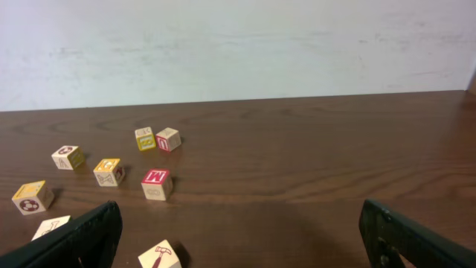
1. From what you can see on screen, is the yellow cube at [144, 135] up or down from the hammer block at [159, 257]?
Up
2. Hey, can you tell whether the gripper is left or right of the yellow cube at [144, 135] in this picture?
Right
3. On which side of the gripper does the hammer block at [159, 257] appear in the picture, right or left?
Left
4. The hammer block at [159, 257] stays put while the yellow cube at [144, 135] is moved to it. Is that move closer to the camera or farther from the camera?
Closer
